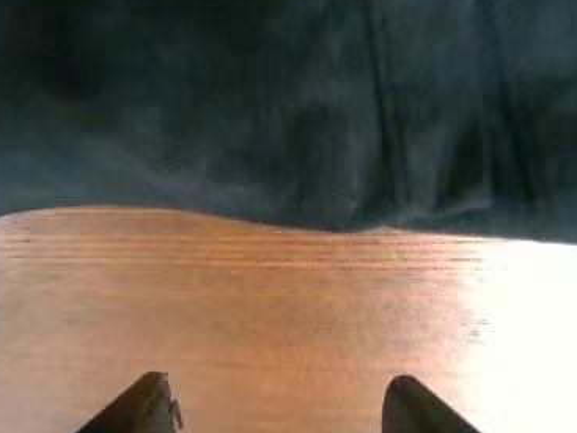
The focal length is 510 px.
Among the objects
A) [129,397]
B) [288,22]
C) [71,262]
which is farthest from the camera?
[71,262]

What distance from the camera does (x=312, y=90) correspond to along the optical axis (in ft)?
0.41

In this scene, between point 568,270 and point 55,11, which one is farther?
point 568,270

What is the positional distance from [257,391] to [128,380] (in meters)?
0.05

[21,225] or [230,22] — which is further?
[21,225]

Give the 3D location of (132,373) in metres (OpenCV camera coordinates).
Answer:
(-0.060, 0.061, 0.196)

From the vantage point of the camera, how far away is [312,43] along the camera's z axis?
12.3 cm

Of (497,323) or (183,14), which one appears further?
(497,323)

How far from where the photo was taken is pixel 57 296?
0.595 feet

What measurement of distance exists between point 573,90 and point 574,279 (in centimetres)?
6.0

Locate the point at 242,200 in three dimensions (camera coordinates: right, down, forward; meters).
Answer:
(-0.013, -0.004, 0.141)

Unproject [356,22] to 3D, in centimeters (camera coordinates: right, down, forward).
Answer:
(1.6, -4.6, 12.1)

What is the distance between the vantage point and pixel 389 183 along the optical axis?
12.9cm

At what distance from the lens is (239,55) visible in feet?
0.42

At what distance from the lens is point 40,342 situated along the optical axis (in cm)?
19.4

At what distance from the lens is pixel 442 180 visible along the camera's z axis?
4.98 inches

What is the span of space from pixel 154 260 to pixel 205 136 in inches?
2.12

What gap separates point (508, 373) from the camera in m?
0.17

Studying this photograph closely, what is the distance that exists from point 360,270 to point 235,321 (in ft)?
0.16

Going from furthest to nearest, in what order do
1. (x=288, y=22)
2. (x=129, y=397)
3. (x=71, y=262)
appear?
(x=71, y=262) > (x=288, y=22) > (x=129, y=397)

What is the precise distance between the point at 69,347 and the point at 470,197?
155 mm

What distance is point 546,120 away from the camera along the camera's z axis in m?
0.12
